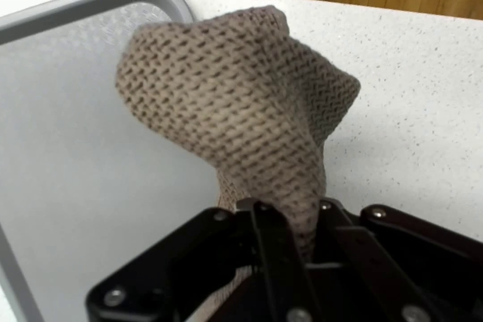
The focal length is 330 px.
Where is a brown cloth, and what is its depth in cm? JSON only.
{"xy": [229, 87], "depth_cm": 11.3}
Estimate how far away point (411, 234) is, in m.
0.108
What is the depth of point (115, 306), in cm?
8.1
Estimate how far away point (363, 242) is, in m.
0.095
